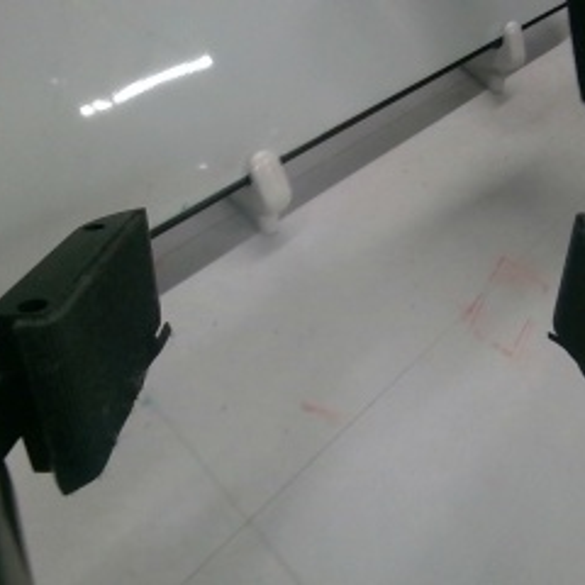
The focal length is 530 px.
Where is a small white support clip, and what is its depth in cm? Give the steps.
Position in the image: (264, 201)
Edges: (251, 185), (291, 202)
Apparent size = √((291 − 251)² + (202 − 185)²) = 43 px
Physical size ≈ 1.6 cm
Depth = focal length × physical size / apparent size = 530 × 1.6 / 43 = 19.7 cm
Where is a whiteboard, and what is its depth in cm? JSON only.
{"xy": [15, 118], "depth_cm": 14.0}
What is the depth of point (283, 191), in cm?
19.5
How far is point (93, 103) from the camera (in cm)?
15.2
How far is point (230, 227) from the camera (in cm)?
21.2
